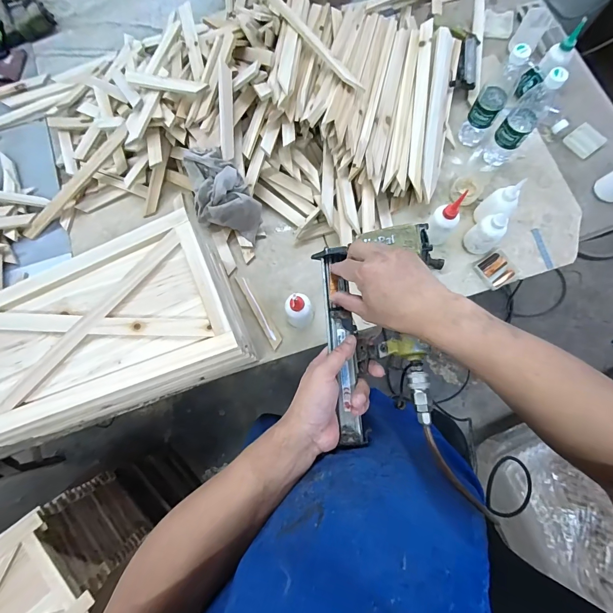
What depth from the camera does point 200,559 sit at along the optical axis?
323 mm

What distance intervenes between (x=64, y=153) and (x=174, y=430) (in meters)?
1.065

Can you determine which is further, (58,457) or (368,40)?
(58,457)

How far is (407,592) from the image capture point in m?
0.213

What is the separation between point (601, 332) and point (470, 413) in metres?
0.650

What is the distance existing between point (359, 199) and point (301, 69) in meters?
0.329

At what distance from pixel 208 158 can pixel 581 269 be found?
62.05 inches

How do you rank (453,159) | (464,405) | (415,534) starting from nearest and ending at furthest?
(415,534) → (453,159) → (464,405)

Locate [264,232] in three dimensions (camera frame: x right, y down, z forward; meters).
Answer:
(-0.101, -0.177, 0.791)

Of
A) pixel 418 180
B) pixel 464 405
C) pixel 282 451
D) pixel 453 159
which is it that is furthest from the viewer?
pixel 464 405

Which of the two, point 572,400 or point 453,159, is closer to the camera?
point 572,400

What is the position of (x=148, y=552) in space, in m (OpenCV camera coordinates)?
(-0.161, 0.251, 0.336)

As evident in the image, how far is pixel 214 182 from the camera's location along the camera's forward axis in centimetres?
70.5

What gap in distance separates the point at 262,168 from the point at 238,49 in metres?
0.278

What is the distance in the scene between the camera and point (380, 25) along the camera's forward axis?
2.582ft

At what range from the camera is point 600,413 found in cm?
27.7

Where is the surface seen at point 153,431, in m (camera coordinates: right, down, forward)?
(-0.644, 0.525, 1.386)

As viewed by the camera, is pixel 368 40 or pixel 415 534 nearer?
pixel 415 534

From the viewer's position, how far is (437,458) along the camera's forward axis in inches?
14.96

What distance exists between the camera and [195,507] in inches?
13.75

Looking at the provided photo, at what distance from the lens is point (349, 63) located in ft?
2.411

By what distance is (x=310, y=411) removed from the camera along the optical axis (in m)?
0.362

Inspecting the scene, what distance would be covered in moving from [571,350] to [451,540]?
1.494m
